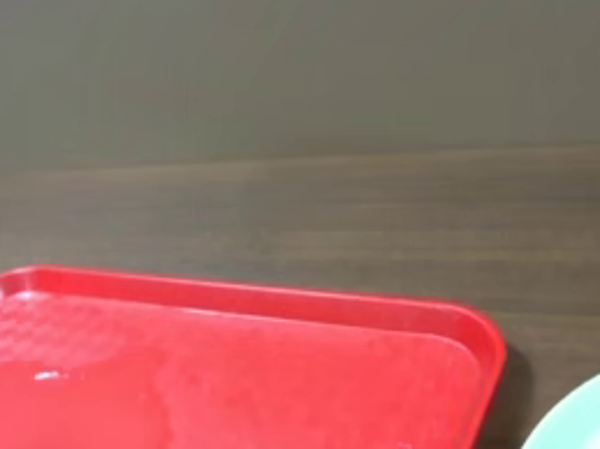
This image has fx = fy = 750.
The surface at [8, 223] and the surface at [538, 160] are 48.2 centimeters apart.
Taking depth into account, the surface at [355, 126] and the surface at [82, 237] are 25.4 centimeters apart.
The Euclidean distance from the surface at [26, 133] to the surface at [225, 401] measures 51.7 centimeters.
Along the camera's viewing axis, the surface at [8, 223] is 72.0 centimeters out.
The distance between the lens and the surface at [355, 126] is 66.7 centimeters.
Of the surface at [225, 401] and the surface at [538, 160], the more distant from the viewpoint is the surface at [538, 160].
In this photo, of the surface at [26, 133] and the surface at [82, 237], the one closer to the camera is the surface at [82, 237].
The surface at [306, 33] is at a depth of 63.9 centimeters.
